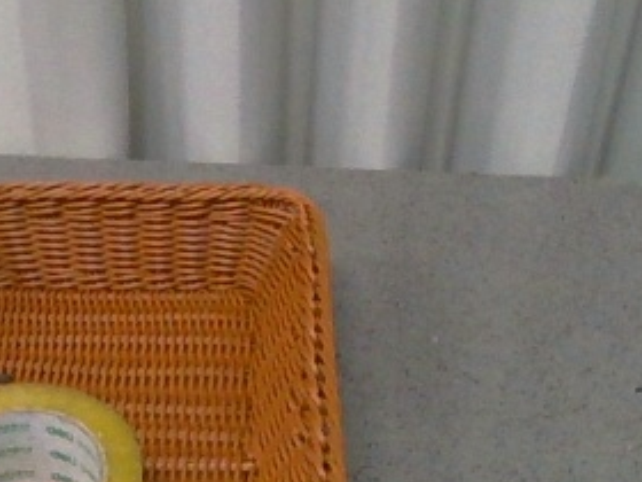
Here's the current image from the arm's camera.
**Roughly how much farther back than the point at (439, 361) is the point at (549, 131)?
A: 0.18 meters B: 0.35 meters C: 0.70 meters D: 1.38 meters**
A

**I'd like the distance from the camera to the point at (232, 331).
A: 0.25 meters B: 0.52 meters C: 1.07 meters**
B

**Which is further into the scene, the point at (209, 432) or the point at (507, 271)?
A: the point at (209, 432) B: the point at (507, 271)**
B

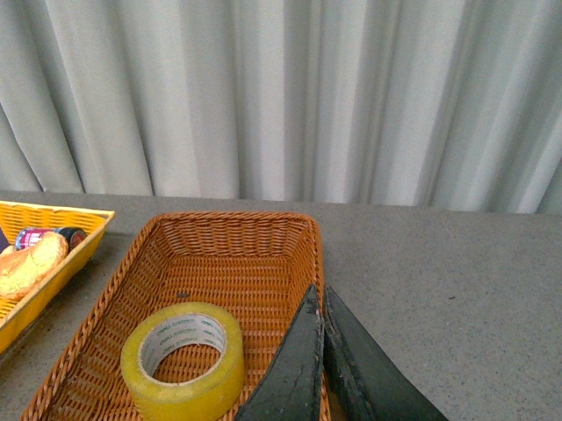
**I'd like the distance from the camera to the point at (388, 19).
A: 0.53 meters B: 0.95 meters**
A

**Which is further into the scene, the point at (3, 354) or the point at (178, 118)?
A: the point at (178, 118) B: the point at (3, 354)**
A

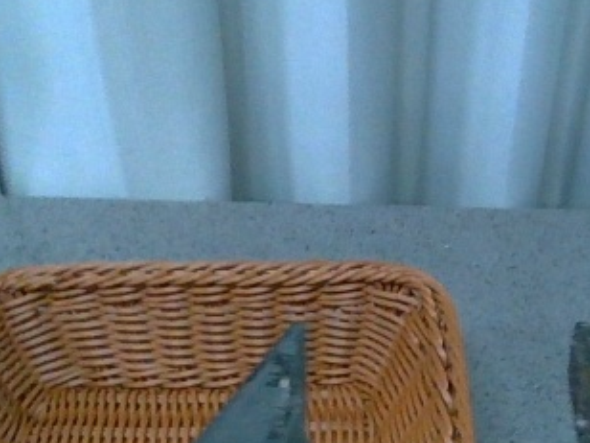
**I'd like the distance from the camera to the point at (552, 303).
A: 0.46 meters B: 0.28 meters C: 0.17 meters D: 0.10 meters**
A

**Which is further into the scene, the point at (169, 328) or the point at (353, 62)?
A: the point at (353, 62) B: the point at (169, 328)**
A

